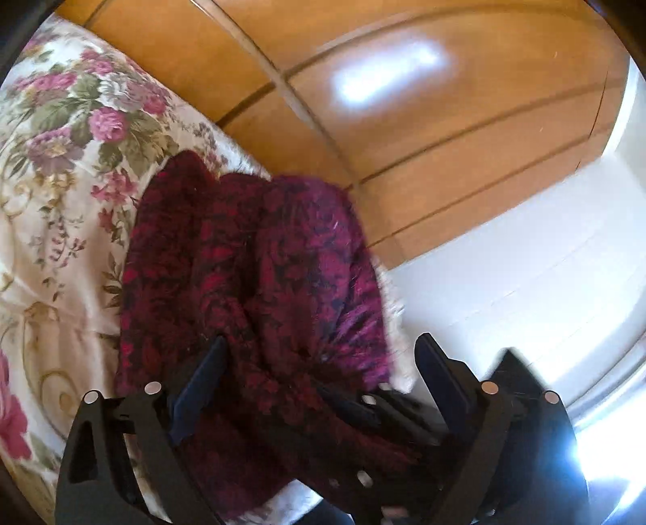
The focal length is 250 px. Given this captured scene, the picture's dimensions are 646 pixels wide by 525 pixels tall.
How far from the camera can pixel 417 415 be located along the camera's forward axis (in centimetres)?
10.0

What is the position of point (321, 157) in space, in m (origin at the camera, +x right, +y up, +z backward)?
(-0.003, 0.260, -0.549)

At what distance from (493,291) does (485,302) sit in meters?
0.07

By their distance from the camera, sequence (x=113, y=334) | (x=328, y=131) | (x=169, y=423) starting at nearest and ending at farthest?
(x=169, y=423), (x=113, y=334), (x=328, y=131)

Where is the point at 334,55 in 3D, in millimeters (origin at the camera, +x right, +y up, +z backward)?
(21, 386, -331)

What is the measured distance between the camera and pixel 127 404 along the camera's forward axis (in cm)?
5.1

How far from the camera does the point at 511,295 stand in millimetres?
1066

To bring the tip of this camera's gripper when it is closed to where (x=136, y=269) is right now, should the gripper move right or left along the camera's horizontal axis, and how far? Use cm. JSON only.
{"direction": "left", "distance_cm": 11.7}

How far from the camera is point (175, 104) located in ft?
0.85

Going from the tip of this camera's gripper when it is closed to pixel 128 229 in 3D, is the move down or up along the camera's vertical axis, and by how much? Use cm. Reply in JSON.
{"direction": "up", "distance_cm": 6.6}

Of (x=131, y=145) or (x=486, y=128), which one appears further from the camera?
(x=486, y=128)

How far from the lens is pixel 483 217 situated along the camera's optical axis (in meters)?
1.08

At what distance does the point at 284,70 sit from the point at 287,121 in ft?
0.38

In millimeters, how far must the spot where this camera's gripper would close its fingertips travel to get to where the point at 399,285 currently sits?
1290

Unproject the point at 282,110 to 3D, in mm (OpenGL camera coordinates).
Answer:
(-78, 307, -415)

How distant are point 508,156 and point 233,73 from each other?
0.93 m

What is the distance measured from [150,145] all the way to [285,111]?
1.007 feet

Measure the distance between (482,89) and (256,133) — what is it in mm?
582

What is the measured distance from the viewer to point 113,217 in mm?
140

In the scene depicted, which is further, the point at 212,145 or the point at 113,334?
the point at 212,145

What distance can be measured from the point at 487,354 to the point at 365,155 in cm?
120.1

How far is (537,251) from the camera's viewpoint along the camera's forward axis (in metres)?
1.01

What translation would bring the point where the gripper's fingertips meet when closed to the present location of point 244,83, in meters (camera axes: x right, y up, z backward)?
(-0.137, 0.362, -0.208)

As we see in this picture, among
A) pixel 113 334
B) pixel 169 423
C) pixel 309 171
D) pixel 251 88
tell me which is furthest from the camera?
pixel 309 171

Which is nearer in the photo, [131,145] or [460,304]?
[131,145]

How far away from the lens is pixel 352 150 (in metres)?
0.55

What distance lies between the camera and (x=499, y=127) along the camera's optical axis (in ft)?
1.79
